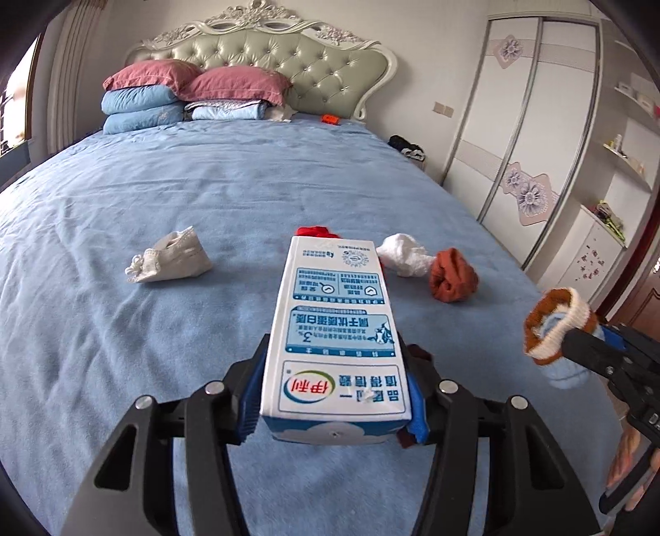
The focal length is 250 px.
> Please tell me the depth of pixel 444,299 as seen from the camera. Round it.
26 centimeters
> Which object has the greater depth, pixel 135,285 or pixel 250,469?
pixel 135,285
> I'd like the distance from the camera to pixel 264,75. Round it.
103 centimeters
> what is distance of pixel 227,107 to the camera
Round it.
108 centimeters
> Give me the depth of pixel 115,319. Round it.
16 centimeters
> In the actual world, pixel 444,299 is how far from pixel 227,107? Round it.
144 centimeters
